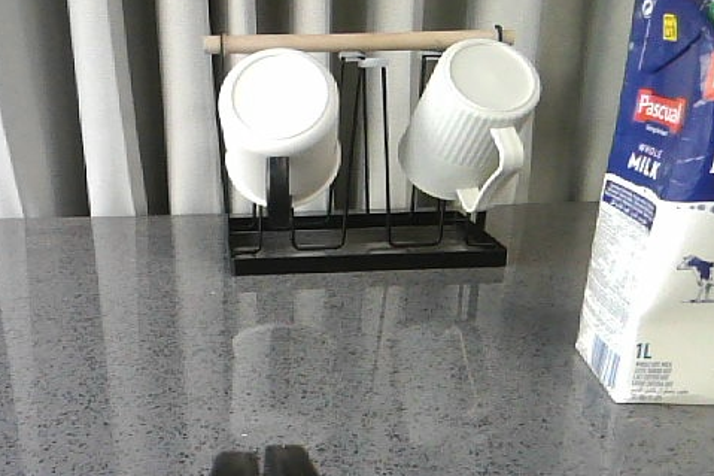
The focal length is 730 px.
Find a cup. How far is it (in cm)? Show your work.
Location: (461, 146)
Edge pixels: (422, 97), (521, 145)
Size in pixels = √((521 − 422)² + (145 − 97)²) = 110 px
True size ≈ 8.2 cm
Depth = focal length × true size ÷ size in pixels = 730 × 8.2 ÷ 110 = 54.4 cm
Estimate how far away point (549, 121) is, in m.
0.77
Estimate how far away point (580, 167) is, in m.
0.79
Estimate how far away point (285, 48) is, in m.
0.57
